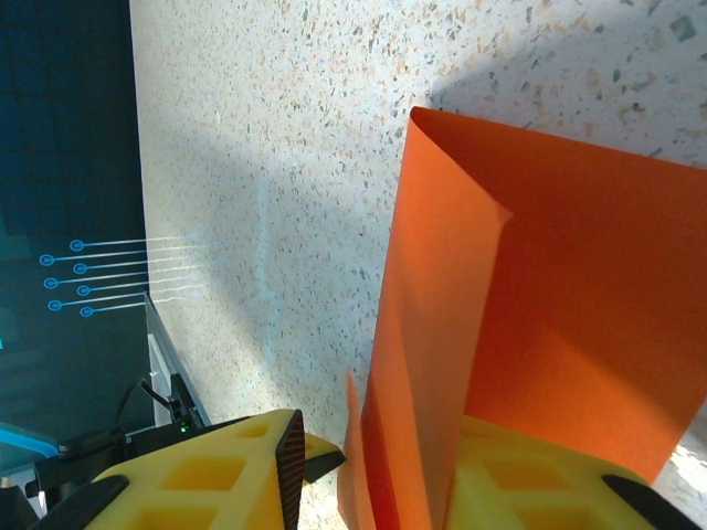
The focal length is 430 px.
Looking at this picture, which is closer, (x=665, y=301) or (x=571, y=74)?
(x=665, y=301)

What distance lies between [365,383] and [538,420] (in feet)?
0.32

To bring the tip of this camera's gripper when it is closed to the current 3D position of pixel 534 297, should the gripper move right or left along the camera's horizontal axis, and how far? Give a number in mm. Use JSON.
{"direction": "right", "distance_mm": 38}

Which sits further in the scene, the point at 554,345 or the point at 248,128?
the point at 248,128

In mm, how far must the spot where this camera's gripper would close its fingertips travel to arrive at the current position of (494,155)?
69

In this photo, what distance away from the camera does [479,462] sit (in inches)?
2.61

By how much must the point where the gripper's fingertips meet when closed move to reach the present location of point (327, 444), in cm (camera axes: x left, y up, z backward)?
(1.3, -4.0, -9.0)

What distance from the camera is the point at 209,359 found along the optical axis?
0.41m

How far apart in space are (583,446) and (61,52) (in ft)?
2.23

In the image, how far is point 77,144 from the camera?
22.73 inches

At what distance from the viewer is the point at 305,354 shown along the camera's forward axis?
23.4cm

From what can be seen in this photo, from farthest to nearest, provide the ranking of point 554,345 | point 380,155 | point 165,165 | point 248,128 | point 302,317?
point 165,165 > point 248,128 > point 302,317 > point 380,155 > point 554,345

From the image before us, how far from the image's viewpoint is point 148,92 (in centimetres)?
49.2

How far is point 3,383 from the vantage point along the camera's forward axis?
0.64 metres

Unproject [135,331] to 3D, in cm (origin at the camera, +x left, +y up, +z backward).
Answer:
(36.8, -10.4, -71.9)

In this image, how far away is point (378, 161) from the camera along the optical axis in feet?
0.53

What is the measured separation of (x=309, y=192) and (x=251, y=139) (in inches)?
3.06

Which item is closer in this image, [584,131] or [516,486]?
[516,486]

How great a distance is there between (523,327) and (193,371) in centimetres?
45.1

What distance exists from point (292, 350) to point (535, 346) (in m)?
0.17

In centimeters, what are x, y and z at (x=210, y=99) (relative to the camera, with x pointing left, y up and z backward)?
(10.5, 12.4, -31.3)

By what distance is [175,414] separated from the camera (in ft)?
1.67

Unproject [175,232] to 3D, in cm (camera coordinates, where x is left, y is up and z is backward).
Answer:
(19.6, 4.0, -46.9)

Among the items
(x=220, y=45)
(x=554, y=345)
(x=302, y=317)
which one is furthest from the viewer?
(x=220, y=45)

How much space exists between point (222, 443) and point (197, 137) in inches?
12.97

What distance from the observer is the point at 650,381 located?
0.08m

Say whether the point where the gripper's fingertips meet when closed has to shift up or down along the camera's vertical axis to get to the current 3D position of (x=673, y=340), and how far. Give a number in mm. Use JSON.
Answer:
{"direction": "up", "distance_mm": 21}
